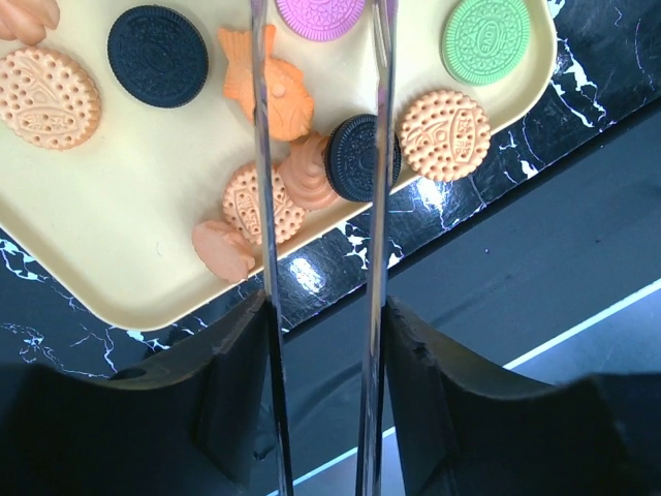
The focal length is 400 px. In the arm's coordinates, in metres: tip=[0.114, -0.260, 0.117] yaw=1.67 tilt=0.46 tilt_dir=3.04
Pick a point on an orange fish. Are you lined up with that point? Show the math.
Orange fish: at (271, 88)
Where the gripper would land: (311, 216)
Offset right in the picture ≈ -0.021 m
Offset up in the picture ≈ 0.071 m
Picture right, in the arm's axes = (cos(yaw), sin(yaw)) = (cos(1.67), sin(1.67)) = (-0.099, 0.995)
Picture up, in the arm's axes = (-sin(yaw), cos(yaw)) = (-0.995, -0.099)
Move = offset right × picture right + offset up × picture up = -0.021 × (-0.099, 0.995) + 0.071 × (-0.995, -0.099) = (-0.069, -0.028) m
Target = tip + move = (0.114, -0.260) + (-0.069, -0.028) = (0.045, -0.288) m
Distance to move = √((-0.069)² + (-0.028)²) = 0.074 m
Lined up (within 0.02 m)? 0.074 ≥ 0.02, so no
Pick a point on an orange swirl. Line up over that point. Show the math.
Orange swirl: at (307, 174)
Where the gripper would land: (311, 216)
Offset right in the picture ≈ -0.003 m
Offset up in the picture ≈ 0.029 m
Picture right, in the arm's axes = (cos(yaw), sin(yaw)) = (cos(1.67), sin(1.67)) = (-0.099, 0.995)
Picture up, in the arm's axes = (-sin(yaw), cos(yaw)) = (-0.995, -0.099)
Move = offset right × picture right + offset up × picture up = -0.003 × (-0.099, 0.995) + 0.029 × (-0.995, -0.099) = (-0.029, -0.006) m
Target = tip + move = (0.114, -0.260) + (-0.029, -0.006) = (0.085, -0.266) m
Distance to move = √((-0.029)² + (-0.006)²) = 0.030 m
Lined up before moving (within 0.02 m)? 0.030 ≥ 0.02, so no
